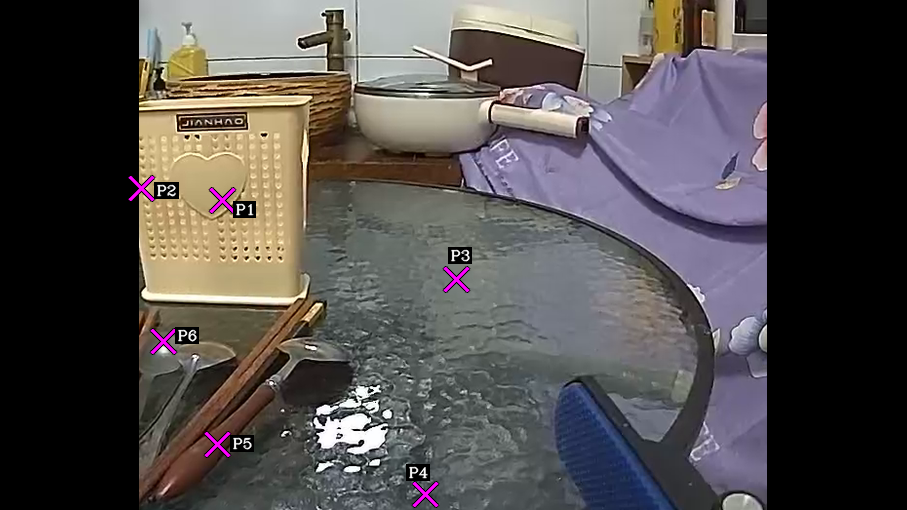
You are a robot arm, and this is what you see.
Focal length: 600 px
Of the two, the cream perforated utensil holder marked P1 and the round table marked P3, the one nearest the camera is the cream perforated utensil holder.
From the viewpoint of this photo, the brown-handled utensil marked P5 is 10 inches away.
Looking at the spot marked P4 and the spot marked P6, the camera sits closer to the spot marked P4.
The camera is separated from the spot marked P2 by 16 inches.
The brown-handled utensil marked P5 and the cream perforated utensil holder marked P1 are 8 inches apart.
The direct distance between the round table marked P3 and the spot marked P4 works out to 11 inches.
